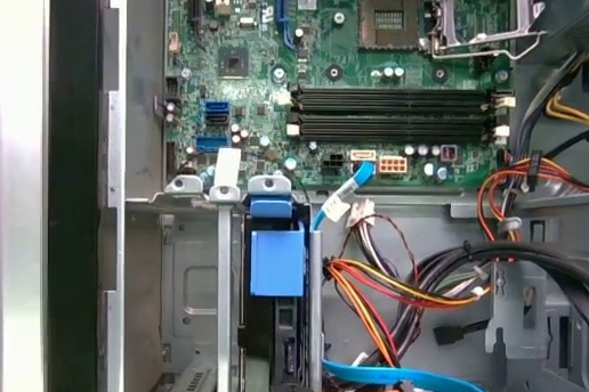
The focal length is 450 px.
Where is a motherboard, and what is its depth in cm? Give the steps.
Location: (305, 64)
Edge pixels: (166, 71), (511, 71)
Size in the image = 511 - 166 = 345 px
Actual size: about 24.6 cm
Distance = focal length * actual size / size in the image = 450 * 24.6 / 345 = 32.1 cm
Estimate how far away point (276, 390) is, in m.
0.156
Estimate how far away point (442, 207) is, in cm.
32.9
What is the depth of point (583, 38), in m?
0.284
